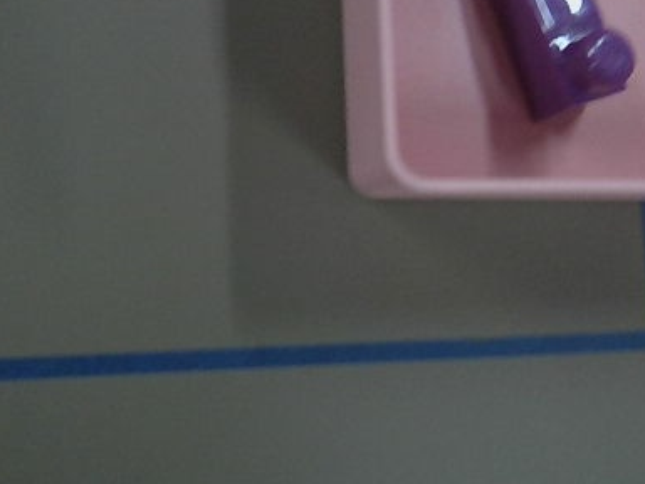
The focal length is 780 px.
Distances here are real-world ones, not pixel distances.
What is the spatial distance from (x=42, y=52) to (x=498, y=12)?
0.215 metres

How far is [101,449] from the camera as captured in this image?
345mm

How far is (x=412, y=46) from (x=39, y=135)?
0.180m

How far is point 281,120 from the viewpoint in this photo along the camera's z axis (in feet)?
1.206

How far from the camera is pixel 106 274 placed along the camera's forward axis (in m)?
0.349

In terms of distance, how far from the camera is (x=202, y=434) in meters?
0.353

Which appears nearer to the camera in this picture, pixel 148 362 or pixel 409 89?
pixel 148 362

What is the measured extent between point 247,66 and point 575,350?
0.692 feet

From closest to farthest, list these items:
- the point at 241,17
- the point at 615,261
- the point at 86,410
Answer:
1. the point at 86,410
2. the point at 241,17
3. the point at 615,261

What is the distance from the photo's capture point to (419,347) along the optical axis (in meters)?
0.374

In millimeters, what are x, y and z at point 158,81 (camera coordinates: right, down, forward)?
(-75, -74, 358)

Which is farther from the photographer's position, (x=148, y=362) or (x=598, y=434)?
(x=598, y=434)

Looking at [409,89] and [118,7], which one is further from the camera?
[409,89]

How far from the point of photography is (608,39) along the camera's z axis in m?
0.347

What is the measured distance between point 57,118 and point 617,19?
11.07 inches

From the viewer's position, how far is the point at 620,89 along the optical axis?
354 mm

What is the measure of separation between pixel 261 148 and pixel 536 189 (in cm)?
12.6

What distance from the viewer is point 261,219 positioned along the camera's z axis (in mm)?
363

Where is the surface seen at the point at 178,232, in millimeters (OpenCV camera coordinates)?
(-66, -4, 356)

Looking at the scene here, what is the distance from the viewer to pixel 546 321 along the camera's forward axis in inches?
15.22

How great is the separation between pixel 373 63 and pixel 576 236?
147 mm

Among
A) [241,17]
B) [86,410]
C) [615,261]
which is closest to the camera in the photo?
[86,410]

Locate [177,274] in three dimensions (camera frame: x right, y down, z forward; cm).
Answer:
(-6.6, 1.5, 35.5)
